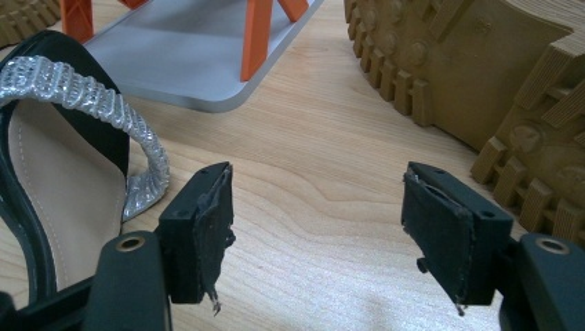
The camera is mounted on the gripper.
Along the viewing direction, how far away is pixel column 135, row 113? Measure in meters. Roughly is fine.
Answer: approx. 0.17 m
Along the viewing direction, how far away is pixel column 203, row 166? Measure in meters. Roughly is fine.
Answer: approx. 0.21 m
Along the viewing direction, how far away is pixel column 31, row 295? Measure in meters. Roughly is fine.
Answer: approx. 0.11 m
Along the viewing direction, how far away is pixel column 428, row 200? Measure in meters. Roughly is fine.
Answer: approx. 0.08 m
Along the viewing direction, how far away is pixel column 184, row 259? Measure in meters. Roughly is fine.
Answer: approx. 0.07 m
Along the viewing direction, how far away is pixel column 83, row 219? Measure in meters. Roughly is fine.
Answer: approx. 0.15 m
